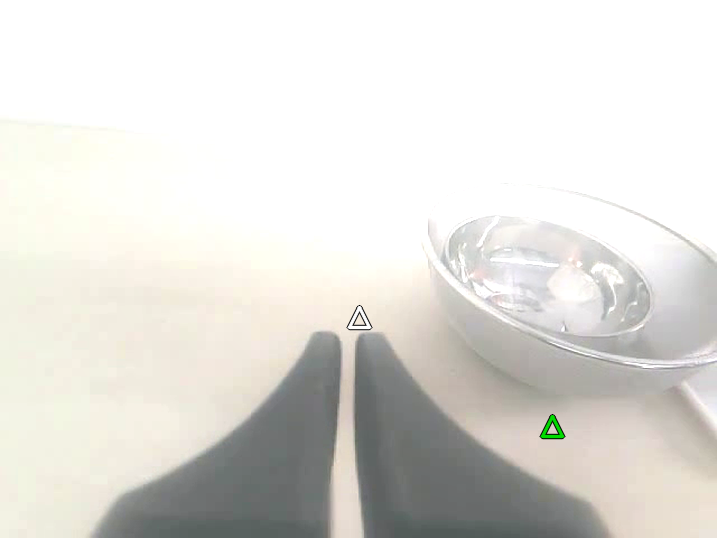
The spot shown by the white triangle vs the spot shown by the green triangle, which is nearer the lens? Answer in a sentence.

The spot shown by the green triangle is in front.

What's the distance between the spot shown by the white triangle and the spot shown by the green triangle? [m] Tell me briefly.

Estimated: 0.148 m.

